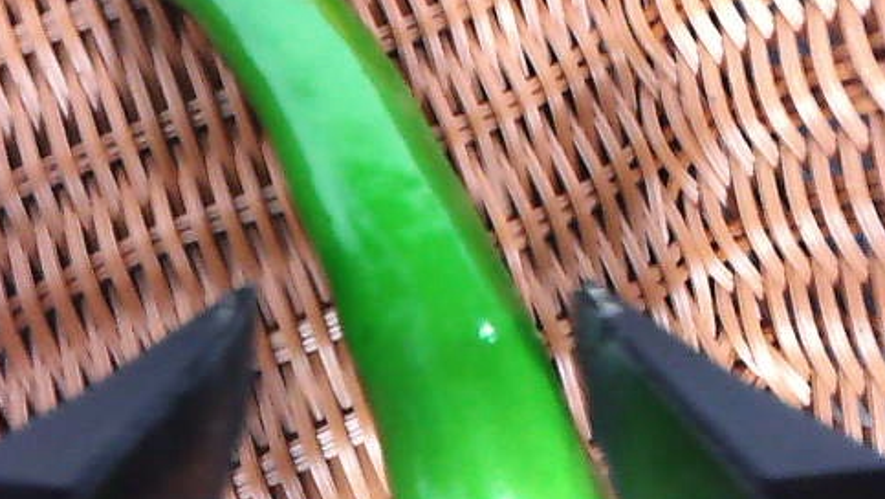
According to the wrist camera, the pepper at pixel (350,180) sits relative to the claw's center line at 0.02 m up.
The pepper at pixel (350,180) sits 0.13 m from the camera.
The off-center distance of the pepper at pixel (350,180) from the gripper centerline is 0.01 m left.
